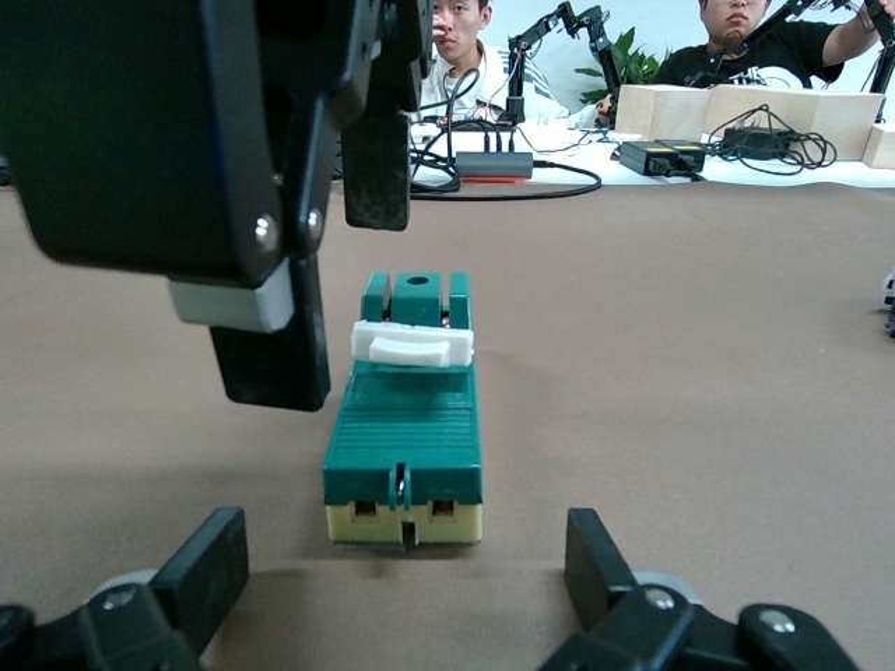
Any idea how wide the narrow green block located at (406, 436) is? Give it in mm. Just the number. 43
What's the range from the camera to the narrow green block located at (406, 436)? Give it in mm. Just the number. 153
